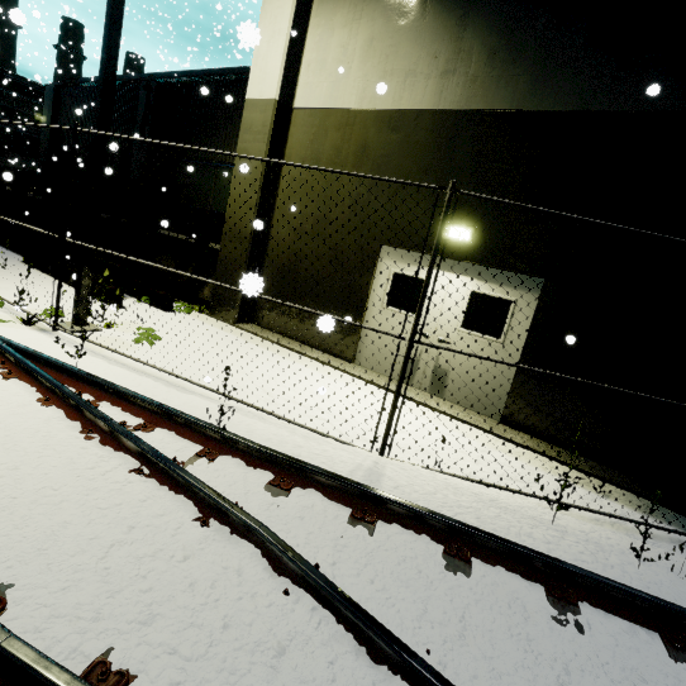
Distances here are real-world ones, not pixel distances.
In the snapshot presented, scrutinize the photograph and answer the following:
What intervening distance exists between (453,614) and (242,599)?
1.30 metres

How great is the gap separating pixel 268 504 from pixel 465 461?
9.94ft

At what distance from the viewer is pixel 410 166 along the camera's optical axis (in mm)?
7402

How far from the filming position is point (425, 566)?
116 inches

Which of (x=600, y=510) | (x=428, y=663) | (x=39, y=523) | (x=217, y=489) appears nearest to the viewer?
(x=428, y=663)

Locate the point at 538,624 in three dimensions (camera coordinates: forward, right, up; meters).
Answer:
(2.68, 1.24, -1.78)

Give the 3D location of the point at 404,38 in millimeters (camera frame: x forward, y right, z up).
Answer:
(7288, 1147, 5682)

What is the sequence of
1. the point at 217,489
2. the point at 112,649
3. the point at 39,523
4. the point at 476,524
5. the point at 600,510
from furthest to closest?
the point at 600,510 → the point at 476,524 → the point at 217,489 → the point at 39,523 → the point at 112,649

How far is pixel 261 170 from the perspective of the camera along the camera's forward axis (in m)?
8.71

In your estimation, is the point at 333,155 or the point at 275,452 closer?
the point at 275,452

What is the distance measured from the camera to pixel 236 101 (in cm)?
1200

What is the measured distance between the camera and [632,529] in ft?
15.2

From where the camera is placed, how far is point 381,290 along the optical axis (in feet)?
26.2

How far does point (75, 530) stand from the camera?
2.58m

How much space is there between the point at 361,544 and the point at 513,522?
1.60 meters

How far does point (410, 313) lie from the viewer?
7.69 metres

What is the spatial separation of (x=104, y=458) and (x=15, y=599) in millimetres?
1356

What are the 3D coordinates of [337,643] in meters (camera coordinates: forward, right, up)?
(2.27, -0.03, -1.62)

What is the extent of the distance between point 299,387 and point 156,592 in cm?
432

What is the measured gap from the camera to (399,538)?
3.16 metres

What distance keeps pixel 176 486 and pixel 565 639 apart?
9.23 ft

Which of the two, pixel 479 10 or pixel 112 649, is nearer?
pixel 112 649

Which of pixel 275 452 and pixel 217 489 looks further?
pixel 275 452
